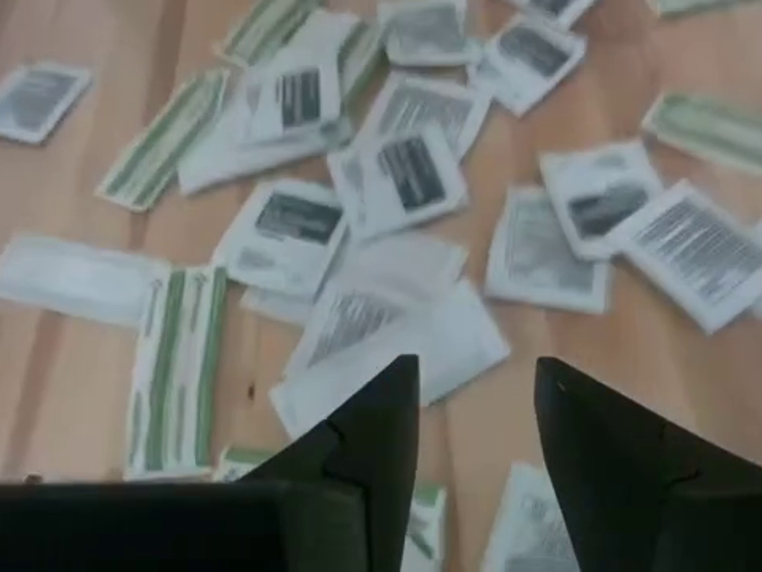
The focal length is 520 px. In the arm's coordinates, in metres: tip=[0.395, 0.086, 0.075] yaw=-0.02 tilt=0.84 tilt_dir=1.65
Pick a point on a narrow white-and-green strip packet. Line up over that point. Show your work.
Narrow white-and-green strip packet: at (140, 173)
Going straight down, the gripper lands at: (495, 445)
Gap right in the image ≈ -0.166 m
Gap up in the image ≈ 0.128 m
Image right, in the arm's axes = (cos(yaw), sin(yaw)) = (cos(-0.02), sin(-0.02)) = (1.000, -0.020)
Image up, in the arm's axes = (-sin(yaw), cos(yaw)) = (0.020, 1.000)
Move = gap right × image right + gap up × image up = -0.166 × (1.000, -0.020) + 0.128 × (0.020, 1.000) = (-0.163, 0.131) m
Goal = tip + move = (0.395, 0.086) + (-0.163, 0.131) = (0.232, 0.217) m
Length of the move = √((-0.163)² + 0.131²) = 0.209 m
Lined up already (within 0.02 m)? 0.209 ≥ 0.02, so no
